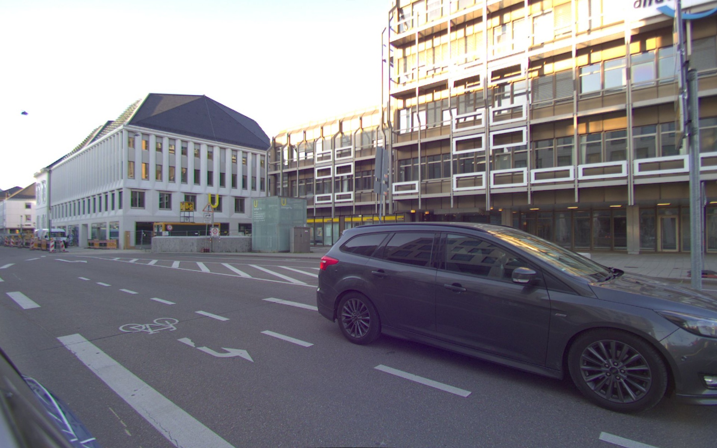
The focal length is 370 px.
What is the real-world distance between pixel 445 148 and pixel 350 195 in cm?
1047

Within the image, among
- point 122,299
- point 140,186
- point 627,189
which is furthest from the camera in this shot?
point 140,186

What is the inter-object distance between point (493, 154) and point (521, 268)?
23.9 meters

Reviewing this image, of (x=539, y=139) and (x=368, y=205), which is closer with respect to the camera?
(x=539, y=139)

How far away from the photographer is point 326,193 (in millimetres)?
38775

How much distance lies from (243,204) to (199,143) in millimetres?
9682

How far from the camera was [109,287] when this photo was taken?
389 inches

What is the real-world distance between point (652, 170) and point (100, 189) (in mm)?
54303

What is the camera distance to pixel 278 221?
2731cm

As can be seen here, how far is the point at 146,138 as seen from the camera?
4247 cm

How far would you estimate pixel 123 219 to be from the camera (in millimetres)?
40310

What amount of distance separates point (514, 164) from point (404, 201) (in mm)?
8357

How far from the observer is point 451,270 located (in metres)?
3.77

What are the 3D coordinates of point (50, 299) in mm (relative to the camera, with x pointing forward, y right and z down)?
(8058, -6528, 1610)

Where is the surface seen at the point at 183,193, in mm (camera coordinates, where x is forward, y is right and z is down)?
(45154, -20488, -3428)

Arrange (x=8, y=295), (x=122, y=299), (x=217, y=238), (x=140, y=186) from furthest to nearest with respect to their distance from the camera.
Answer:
1. (x=140, y=186)
2. (x=217, y=238)
3. (x=8, y=295)
4. (x=122, y=299)

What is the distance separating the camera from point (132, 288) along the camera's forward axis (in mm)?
9366

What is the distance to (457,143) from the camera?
2678 centimetres

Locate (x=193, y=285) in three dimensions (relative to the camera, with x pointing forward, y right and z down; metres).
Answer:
(9.57, -4.09, 1.57)

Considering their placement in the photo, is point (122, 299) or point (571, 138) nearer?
point (122, 299)

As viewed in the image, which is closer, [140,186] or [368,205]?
[368,205]

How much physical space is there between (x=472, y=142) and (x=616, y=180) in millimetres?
8977

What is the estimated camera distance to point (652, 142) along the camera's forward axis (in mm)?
24444
